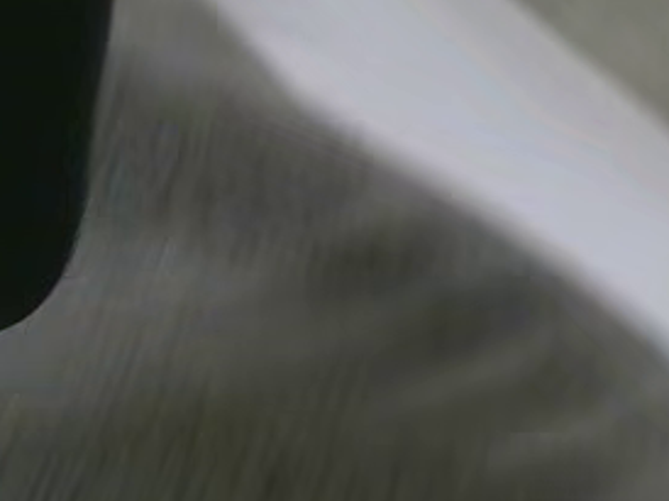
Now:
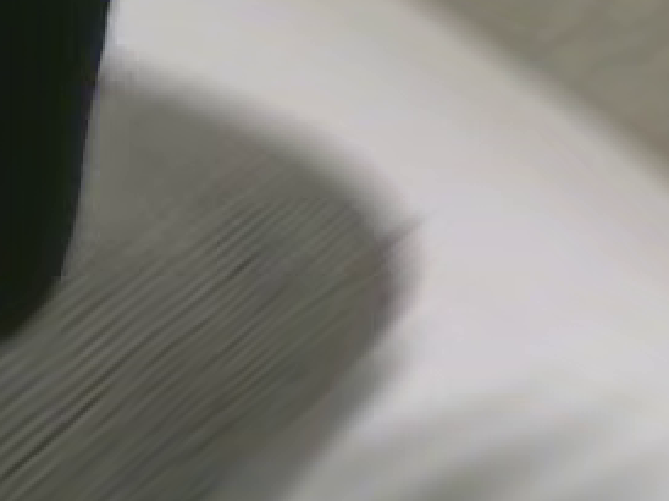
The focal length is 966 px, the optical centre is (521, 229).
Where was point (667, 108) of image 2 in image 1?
out of view
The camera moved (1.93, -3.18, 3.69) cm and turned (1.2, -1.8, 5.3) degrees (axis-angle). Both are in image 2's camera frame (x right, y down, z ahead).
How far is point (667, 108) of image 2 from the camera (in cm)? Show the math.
Same point in image 1: out of view, so can't triangulate
Estimated depth ≈ 69.3 cm
